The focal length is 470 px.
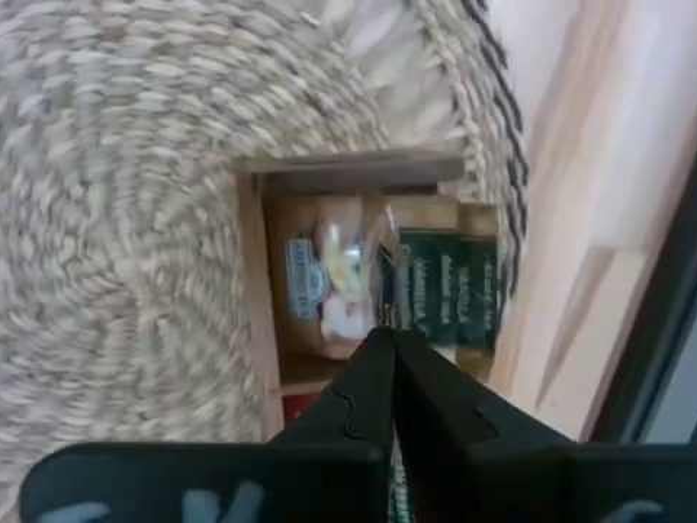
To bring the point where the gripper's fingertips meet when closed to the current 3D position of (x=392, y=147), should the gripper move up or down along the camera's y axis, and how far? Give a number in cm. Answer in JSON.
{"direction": "up", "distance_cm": 7.0}

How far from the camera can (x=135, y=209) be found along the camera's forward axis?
0.190 meters

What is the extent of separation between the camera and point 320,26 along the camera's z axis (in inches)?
7.54

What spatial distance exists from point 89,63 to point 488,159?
0.172 metres

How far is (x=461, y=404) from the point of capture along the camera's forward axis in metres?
0.069

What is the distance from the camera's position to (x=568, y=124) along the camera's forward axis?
0.233 meters

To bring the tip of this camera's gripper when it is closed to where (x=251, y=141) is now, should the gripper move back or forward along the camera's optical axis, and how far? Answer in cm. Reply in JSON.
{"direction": "forward", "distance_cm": 8.6}

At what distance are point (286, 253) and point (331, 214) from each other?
0.024 metres

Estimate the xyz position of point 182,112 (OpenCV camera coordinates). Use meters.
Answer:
(-0.066, -0.059, 0.186)

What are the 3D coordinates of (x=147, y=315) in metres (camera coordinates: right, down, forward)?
(-0.087, 0.024, 0.202)

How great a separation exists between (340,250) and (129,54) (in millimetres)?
110

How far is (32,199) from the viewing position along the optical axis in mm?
181

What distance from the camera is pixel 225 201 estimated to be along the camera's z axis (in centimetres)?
19.9

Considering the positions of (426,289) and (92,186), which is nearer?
(426,289)

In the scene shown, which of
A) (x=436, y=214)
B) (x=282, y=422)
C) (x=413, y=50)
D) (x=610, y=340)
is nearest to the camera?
(x=436, y=214)

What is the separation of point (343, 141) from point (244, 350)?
0.105m

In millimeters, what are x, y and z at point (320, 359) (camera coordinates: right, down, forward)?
(-11, 39, 185)

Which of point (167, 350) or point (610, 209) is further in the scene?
point (610, 209)

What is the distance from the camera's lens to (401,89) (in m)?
0.206

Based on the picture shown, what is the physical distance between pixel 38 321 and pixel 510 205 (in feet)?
0.718

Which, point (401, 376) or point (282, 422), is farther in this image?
point (282, 422)

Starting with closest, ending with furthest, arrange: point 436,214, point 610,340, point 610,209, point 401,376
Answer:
point 401,376
point 436,214
point 610,209
point 610,340

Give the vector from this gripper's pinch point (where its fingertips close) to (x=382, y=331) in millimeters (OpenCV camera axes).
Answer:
(-2, -4, -4)

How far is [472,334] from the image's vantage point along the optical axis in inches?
6.48

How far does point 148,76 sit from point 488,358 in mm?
166

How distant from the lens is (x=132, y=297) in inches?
7.83

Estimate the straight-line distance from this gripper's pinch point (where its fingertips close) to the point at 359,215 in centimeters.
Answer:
6.1
